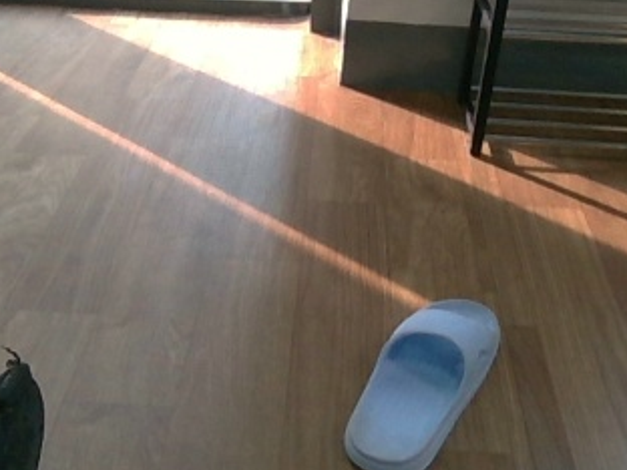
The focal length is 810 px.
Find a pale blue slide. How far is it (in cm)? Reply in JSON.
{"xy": [435, 362], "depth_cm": 74.9}
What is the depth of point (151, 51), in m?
1.463
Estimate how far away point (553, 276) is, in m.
0.932
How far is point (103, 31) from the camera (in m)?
1.544
